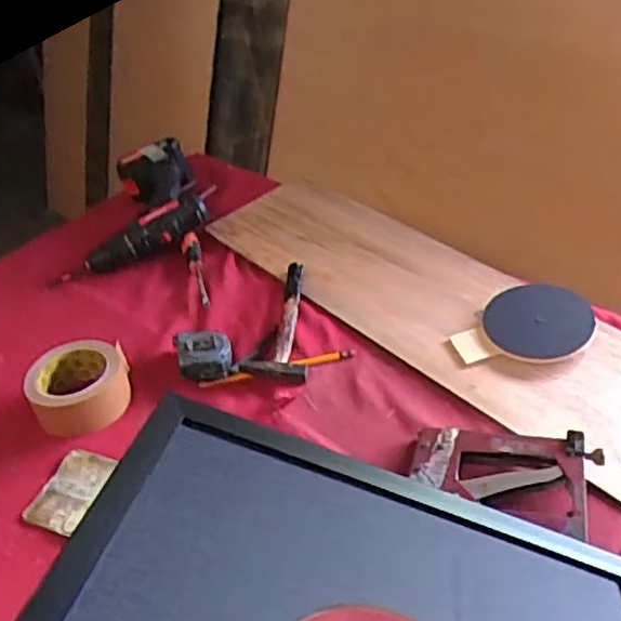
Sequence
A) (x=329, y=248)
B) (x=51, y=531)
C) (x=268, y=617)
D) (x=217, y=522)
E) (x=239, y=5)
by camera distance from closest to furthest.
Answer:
(x=268, y=617), (x=217, y=522), (x=51, y=531), (x=329, y=248), (x=239, y=5)

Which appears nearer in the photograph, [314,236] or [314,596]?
[314,596]

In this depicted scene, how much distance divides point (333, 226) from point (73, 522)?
54.6 centimetres

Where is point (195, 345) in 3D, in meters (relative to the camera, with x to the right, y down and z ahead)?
(-0.134, 0.041, 0.817)

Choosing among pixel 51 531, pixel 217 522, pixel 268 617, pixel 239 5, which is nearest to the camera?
pixel 268 617

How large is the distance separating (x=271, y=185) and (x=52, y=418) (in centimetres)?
51.5

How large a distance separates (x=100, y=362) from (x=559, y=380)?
518mm

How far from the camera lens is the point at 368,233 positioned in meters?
0.999

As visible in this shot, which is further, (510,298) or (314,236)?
(314,236)

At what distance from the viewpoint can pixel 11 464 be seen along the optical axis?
0.743m

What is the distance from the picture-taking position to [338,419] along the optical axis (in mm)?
756

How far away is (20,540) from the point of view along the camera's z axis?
2.185ft

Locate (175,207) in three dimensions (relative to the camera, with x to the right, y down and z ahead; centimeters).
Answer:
(-19.0, -14.6, 98.9)

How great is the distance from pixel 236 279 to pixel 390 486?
510 mm

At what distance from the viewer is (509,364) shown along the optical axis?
766 mm

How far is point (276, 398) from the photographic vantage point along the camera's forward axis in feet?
2.529

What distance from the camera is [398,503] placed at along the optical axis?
45.4 centimetres

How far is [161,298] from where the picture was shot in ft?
3.083

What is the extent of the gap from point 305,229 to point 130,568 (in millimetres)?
720

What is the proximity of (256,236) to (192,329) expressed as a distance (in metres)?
0.209

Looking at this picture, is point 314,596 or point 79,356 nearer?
point 314,596

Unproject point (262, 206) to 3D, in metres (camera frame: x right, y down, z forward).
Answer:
(-0.073, -0.159, 1.070)

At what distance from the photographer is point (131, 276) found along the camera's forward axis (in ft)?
3.205
